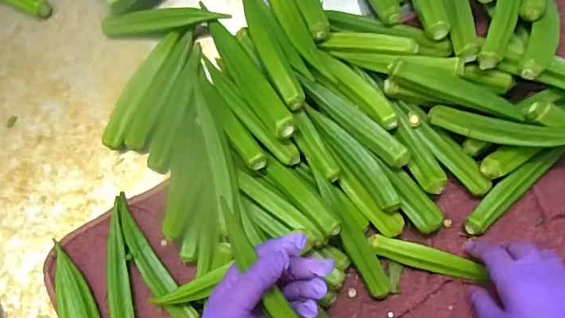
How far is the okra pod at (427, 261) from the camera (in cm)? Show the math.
Edges: (370, 244), (486, 273)
True size: about 11.0 cm
Apparent size = sqrt((486 - 370)^2 + (273 - 244)^2) = 120 px
Focal length: about 470 px
Depth = focal length * true size / apparent size = 470 * 11.0 / 120 = 43.1 cm
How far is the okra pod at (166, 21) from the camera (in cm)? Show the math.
Edges: (103, 32), (230, 15)
True size: about 13.3 cm
Apparent size = sqrt((230 - 103)^2 + (32 - 15)^2) = 128 px
Depth = focal length * true size / apparent size = 470 * 13.3 / 128 = 48.8 cm
